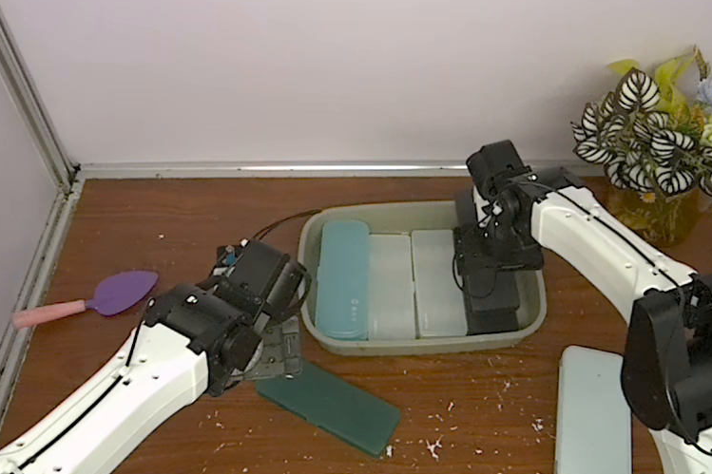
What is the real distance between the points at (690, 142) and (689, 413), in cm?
42.4
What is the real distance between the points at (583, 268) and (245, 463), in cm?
50.6
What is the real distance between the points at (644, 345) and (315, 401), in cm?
47.8
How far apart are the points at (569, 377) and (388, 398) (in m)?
0.252
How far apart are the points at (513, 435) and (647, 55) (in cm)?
62.1
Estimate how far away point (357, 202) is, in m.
1.145
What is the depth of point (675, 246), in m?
1.116
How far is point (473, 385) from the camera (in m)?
0.970
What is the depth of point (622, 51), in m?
1.088
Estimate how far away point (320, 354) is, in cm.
98.8
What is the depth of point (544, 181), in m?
0.756
